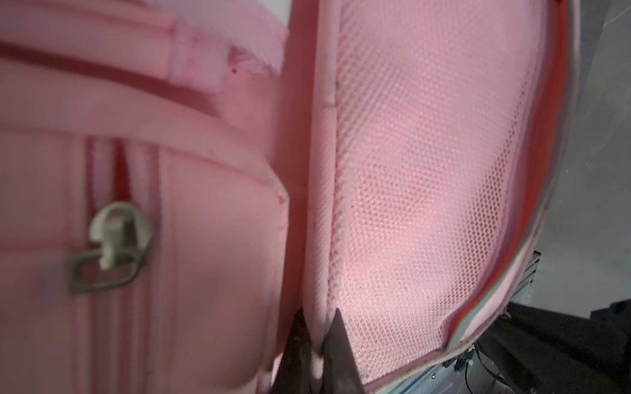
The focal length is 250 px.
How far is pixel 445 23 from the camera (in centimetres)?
7.7

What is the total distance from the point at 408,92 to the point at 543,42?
8.2cm

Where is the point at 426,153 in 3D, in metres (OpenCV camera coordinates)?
(0.040, -0.015, 0.088)

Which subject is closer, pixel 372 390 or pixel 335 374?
pixel 335 374

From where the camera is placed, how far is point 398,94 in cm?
7.5

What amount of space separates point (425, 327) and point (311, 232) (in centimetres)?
9.3

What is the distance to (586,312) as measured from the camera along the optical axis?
22.84 inches

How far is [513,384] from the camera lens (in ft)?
0.540

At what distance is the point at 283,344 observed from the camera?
0.090 m

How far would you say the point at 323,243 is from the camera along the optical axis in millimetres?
78

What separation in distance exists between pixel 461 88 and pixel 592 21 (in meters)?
0.597

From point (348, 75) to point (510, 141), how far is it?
9.1cm

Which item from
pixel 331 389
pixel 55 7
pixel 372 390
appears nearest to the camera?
pixel 55 7

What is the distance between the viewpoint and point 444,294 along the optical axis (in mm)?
126

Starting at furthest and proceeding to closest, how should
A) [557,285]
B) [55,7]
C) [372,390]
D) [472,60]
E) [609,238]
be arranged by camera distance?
[557,285]
[609,238]
[372,390]
[472,60]
[55,7]

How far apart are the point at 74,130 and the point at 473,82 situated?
0.383 ft

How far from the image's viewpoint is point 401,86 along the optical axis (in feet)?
0.246

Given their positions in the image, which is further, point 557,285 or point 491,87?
point 557,285

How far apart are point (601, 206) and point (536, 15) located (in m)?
0.690

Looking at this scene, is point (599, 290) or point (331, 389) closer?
point (331, 389)

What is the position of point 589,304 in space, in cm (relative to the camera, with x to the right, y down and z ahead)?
(63.5, 23.2, 57.3)

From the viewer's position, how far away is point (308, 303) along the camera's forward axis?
0.080 m

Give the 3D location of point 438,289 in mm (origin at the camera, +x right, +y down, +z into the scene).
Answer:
(61, 43, 123)
